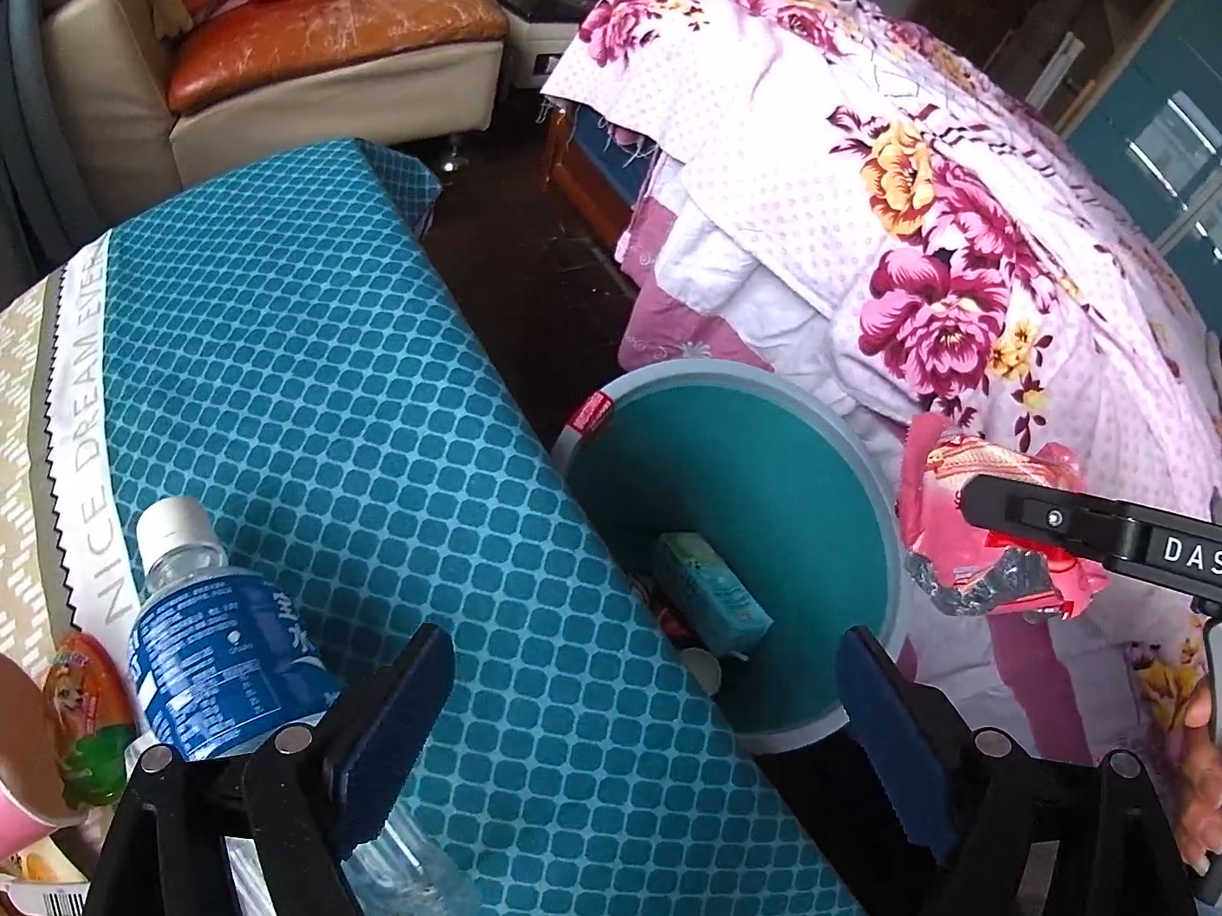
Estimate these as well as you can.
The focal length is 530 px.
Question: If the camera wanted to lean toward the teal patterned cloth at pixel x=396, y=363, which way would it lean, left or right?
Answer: left

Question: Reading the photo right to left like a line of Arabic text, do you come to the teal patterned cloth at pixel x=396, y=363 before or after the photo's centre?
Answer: after

